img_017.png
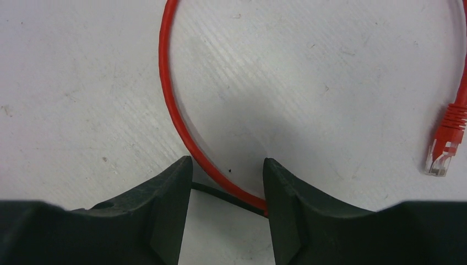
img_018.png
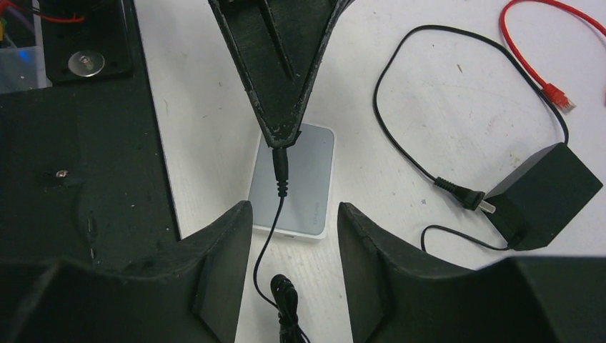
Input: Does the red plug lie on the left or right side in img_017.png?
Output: Right.
